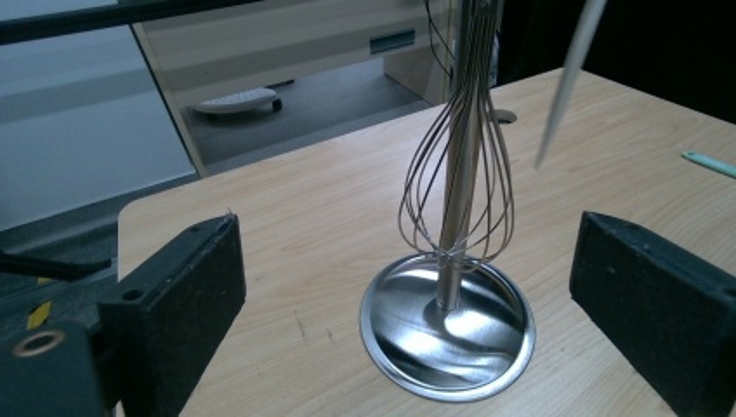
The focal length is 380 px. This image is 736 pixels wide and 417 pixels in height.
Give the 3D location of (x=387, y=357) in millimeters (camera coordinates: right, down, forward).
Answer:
(15, 118, 299)

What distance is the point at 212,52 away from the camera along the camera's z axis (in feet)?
4.152

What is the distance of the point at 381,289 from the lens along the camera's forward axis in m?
0.349

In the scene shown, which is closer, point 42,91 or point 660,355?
point 660,355

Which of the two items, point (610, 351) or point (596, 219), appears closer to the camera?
point (596, 219)

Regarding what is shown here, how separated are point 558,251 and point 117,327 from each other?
0.390m

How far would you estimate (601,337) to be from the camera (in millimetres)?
304

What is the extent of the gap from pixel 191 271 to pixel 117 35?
1343mm

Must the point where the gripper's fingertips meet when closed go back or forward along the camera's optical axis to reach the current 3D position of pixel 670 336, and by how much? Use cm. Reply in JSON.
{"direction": "back", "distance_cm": 4.5}

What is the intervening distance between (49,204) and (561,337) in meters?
1.559

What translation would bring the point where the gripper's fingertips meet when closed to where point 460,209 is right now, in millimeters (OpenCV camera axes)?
(49, -7, 128)

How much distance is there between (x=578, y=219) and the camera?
0.406 meters

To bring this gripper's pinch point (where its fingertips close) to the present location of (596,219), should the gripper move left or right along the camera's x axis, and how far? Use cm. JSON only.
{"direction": "right", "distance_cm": 4.4}

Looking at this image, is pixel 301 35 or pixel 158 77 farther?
pixel 301 35

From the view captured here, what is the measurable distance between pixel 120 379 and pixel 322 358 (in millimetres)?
263

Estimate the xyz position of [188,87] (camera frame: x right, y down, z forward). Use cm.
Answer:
(-61.8, -41.5, 128.4)

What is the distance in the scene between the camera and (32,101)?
3.555ft

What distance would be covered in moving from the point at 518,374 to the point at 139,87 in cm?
134.0

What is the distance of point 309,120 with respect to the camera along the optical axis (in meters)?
1.813

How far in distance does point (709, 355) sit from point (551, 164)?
0.467 meters

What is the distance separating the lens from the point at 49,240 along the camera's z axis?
129.7 cm

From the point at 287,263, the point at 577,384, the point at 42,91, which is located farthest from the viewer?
the point at 42,91

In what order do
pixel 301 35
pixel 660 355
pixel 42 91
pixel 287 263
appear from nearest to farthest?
pixel 660 355 < pixel 287 263 < pixel 42 91 < pixel 301 35

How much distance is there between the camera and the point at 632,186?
44.1cm

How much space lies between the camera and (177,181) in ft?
4.654

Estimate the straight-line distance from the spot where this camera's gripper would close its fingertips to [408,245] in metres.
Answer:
0.282

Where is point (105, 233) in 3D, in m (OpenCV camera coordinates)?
(-0.923, 0.087, 1.308)
